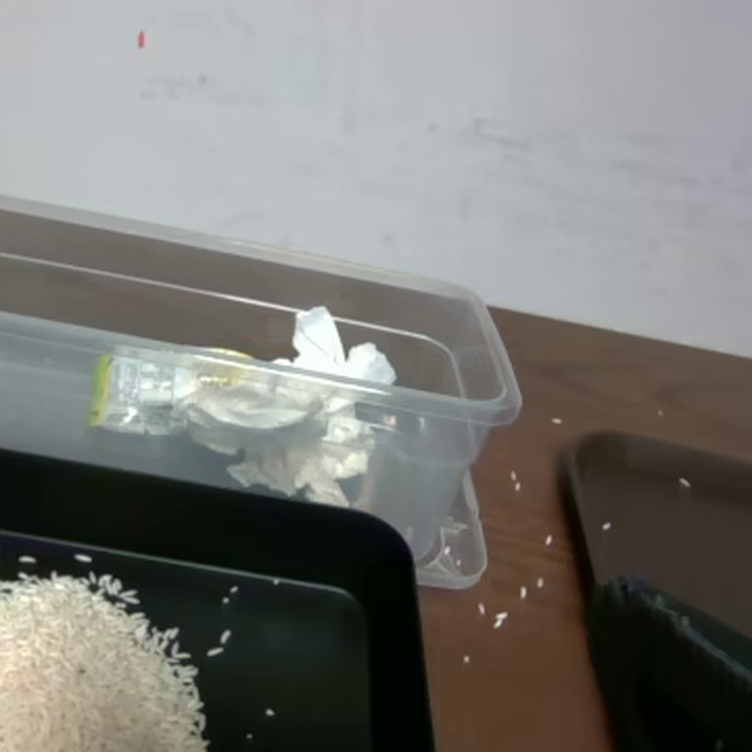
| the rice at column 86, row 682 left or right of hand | Left |
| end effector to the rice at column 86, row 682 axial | 104 mm |
